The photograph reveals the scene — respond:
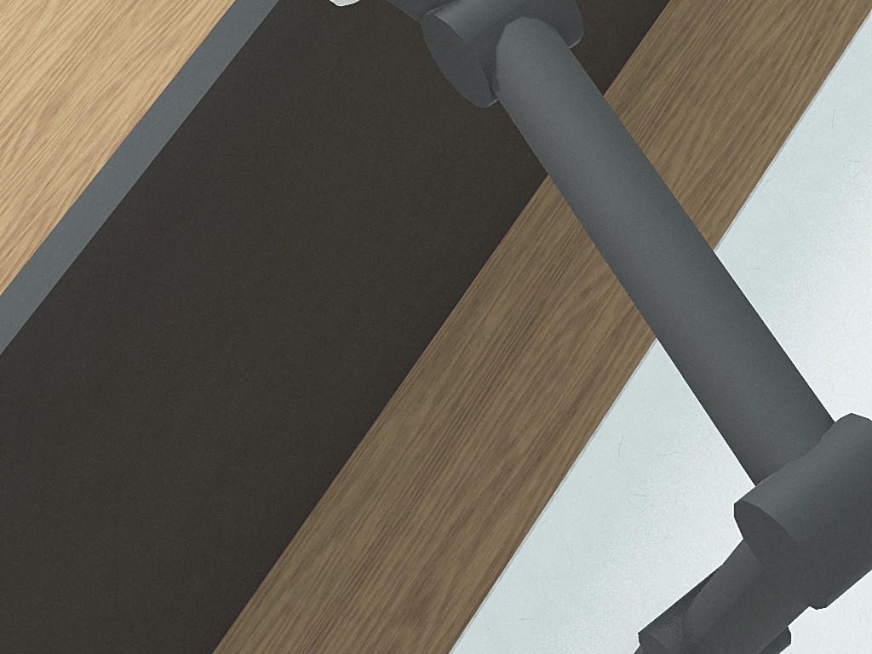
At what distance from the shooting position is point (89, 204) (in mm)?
1083

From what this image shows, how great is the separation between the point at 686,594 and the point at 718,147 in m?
1.051

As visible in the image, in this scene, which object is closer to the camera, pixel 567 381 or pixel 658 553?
pixel 658 553

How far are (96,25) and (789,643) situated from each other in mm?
1254

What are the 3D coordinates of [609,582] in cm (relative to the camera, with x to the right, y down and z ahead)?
(10.0, 14.8, 119.9)

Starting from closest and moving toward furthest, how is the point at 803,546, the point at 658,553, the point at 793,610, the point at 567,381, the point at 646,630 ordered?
the point at 803,546 → the point at 793,610 → the point at 646,630 → the point at 658,553 → the point at 567,381

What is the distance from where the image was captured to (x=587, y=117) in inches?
36.00

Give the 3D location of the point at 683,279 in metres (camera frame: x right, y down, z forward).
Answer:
(0.102, -0.020, 0.854)

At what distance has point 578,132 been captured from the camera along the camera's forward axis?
0.910 m

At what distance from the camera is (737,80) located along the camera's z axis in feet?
6.789

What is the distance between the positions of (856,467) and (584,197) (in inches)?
7.31

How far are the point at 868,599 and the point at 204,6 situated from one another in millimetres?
1129

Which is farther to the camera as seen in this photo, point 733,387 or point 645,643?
point 645,643

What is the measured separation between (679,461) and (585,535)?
0.073 metres

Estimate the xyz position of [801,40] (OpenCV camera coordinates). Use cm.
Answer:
(36.9, -28.9, 208.8)

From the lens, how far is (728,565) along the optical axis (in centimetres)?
91.1

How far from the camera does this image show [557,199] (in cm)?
201.7

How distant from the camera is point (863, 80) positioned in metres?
1.327

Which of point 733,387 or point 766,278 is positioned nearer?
point 733,387

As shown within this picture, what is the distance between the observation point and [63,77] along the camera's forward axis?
6.771 feet

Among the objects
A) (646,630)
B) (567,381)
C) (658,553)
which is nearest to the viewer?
(646,630)

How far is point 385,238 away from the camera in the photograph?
1.604m

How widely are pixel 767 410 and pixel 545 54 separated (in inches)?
8.63
